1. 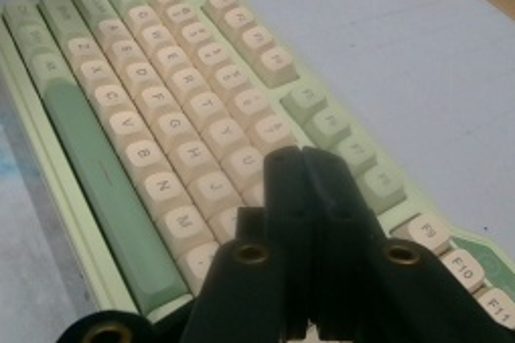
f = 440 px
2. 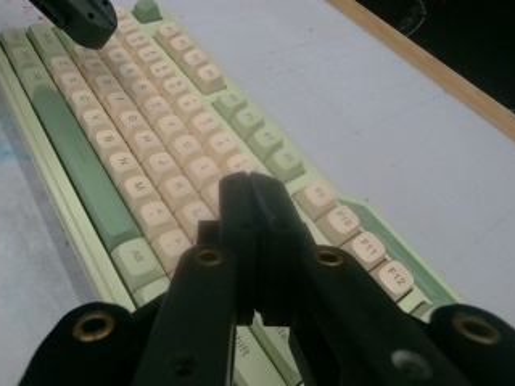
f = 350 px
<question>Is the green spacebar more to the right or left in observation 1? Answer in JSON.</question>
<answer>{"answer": "left"}</answer>
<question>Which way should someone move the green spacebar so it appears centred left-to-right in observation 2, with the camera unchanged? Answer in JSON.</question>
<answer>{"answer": "right"}</answer>
